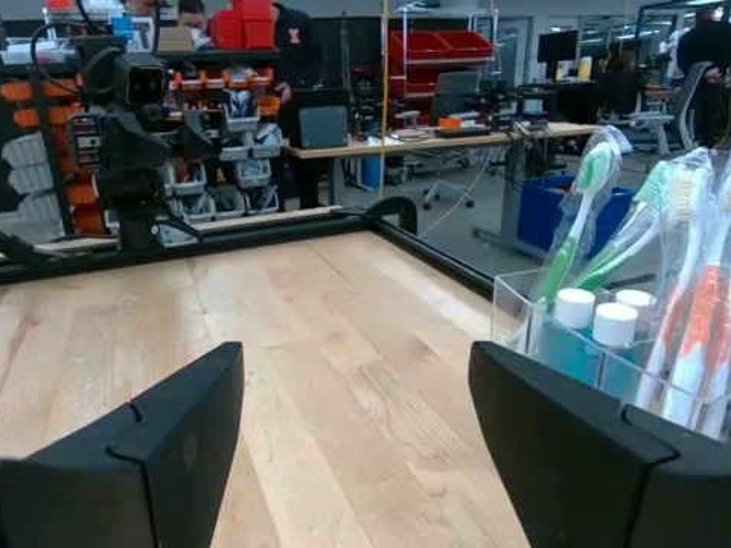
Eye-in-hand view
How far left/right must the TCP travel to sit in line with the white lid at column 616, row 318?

right 173 millimeters

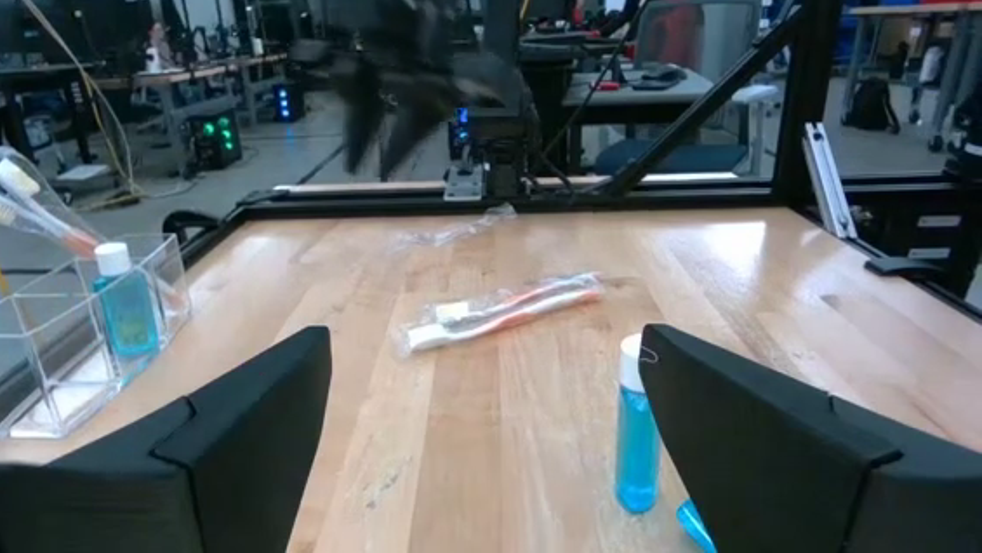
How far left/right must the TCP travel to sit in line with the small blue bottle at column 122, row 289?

left 237 millimeters

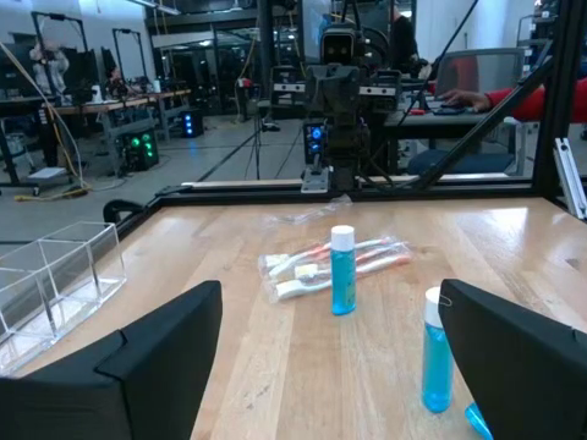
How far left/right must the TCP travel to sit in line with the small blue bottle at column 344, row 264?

right 40 millimeters

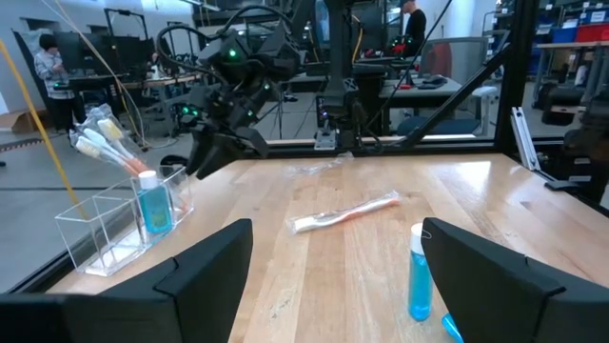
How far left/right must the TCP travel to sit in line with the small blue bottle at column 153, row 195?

left 226 millimeters

